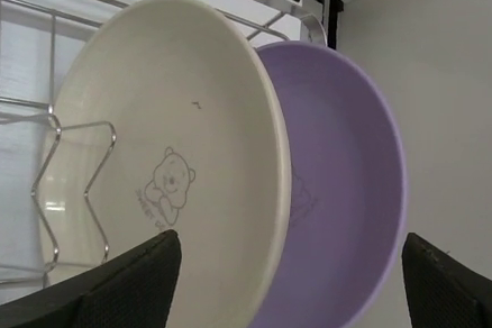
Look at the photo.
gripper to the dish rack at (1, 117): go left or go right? Left.
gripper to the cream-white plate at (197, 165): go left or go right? Left.
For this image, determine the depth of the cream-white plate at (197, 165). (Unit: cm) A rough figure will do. 24 cm.
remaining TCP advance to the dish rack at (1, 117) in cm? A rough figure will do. 13 cm.
